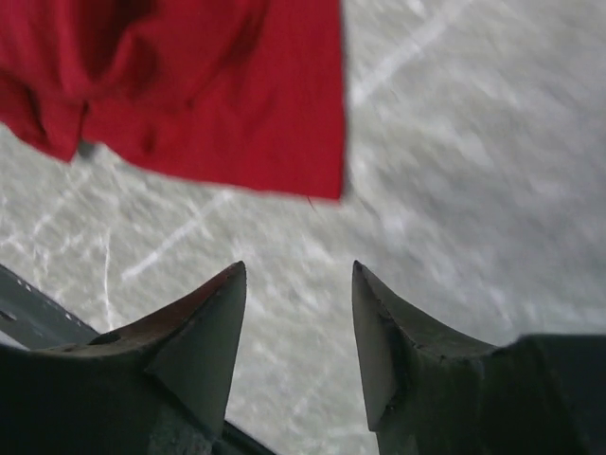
- Give me the range from the camera to the spot at pixel column 257, row 91. Give it in millimetres. Format: JSON
- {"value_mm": 197}
- From the camera, how far is the spot at pixel column 76, row 93? Give it in millimetres. Format: JSON
- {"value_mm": 210}
- How much distance separates the camera from the spot at pixel column 199, row 220? Give it in millimetres. Format: JSON
- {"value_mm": 259}
- how far away is the spot at pixel column 253, row 241 from the spot at pixel column 493, row 392
Give it in millimetres. Format: JSON
- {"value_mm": 220}
- What distance separates the spot at pixel column 493, row 392 from the camera? Give it in millimetres. Format: JSON
- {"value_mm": 39}
